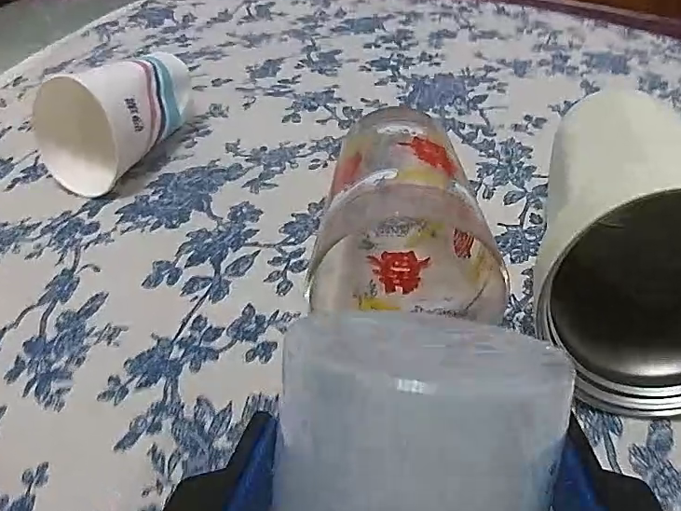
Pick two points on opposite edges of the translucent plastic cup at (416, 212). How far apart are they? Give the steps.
Physical span ≈ 5.3 cm
Opposite edges: (324, 207), (483, 217)
Span in the image = √((483 - 324)² + (217 - 207)²) = 159 px
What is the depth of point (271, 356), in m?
0.21
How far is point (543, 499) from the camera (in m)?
0.10
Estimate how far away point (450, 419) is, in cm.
8.8
